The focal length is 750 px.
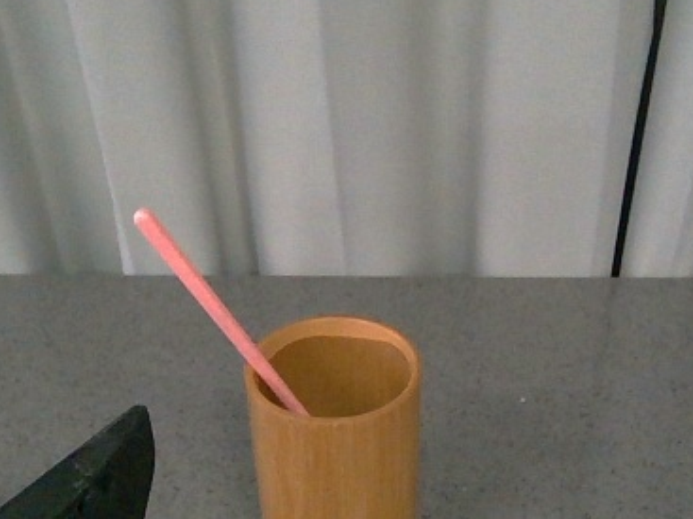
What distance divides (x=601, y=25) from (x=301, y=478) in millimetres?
390

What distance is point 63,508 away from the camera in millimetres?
79

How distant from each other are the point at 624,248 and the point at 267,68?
34.6 cm

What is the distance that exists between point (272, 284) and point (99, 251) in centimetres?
18.6

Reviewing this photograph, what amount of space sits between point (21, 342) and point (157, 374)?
0.413ft

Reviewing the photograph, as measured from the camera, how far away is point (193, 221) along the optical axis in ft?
2.156

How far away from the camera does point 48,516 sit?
7.8 centimetres

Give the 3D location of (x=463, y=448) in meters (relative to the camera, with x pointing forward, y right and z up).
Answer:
(0.475, 0.075, -0.120)

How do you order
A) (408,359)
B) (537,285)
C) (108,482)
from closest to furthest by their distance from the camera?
(108,482)
(408,359)
(537,285)

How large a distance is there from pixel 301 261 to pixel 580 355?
9.91 inches

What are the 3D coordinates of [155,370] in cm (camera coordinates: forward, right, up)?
(56.0, -14.0, -8.2)

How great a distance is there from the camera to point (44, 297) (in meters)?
0.654

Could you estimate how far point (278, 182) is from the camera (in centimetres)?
62.4

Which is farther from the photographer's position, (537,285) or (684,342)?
(537,285)

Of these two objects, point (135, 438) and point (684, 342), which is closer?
point (135, 438)

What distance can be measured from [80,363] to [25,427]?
69 millimetres

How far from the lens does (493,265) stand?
0.657 meters

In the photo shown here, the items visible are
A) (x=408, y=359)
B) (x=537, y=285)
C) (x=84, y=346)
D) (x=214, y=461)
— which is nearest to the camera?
(x=408, y=359)

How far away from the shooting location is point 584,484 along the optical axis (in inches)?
17.49

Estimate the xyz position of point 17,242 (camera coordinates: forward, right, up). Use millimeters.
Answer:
(691, -295, 15)

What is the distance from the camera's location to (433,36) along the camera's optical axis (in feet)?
1.907

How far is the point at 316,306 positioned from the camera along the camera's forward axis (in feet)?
2.052
